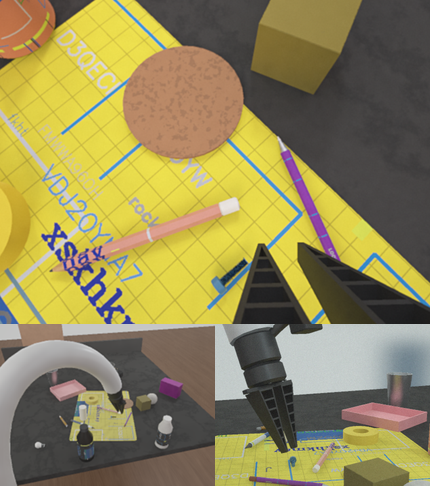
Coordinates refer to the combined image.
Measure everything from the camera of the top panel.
1. Checking: how far is the bolt @ (227, 277) from my camera right now, in inches? Answer in a sentence.
From where the picture was taken, the bolt @ (227, 277) is about 7.4 in away.
2. Checking: how far is the pen @ (307, 201) from my camera right now, in inches? Answer in a sentence.
From where the picture was taken, the pen @ (307, 201) is about 7.9 in away.
3. Checking: how far is the pencil @ (147, 235) from my camera right now, in inches? Answer in a sentence.
From where the picture was taken, the pencil @ (147, 235) is about 7.7 in away.
4. Checking: how far is the cube @ (302, 38) from my camera right now, in inches? Answer in a sentence.
From where the picture was taken, the cube @ (302, 38) is about 7.0 in away.
5. Checking: how far is pixel (34, 166) from my camera right now, in inches? Answer in a sentence.
From where the picture was taken, pixel (34, 166) is about 8.6 in away.
6. Checking: how far is pixel (12, 95) from my camera right now, in inches? Answer in a sentence.
From where the picture was taken, pixel (12, 95) is about 9.1 in away.
7. If I'm looking through this camera, how far away is the coaster @ (183, 102), in inches? Answer in a sentence.
The coaster @ (183, 102) has a depth from the camera of 8.8 in.
8. Tell me the distance from the camera to pixel (74, 35). Use inches. Answer in a sentence.
Relative to the camera, pixel (74, 35) sits at a depth of 9.6 in.
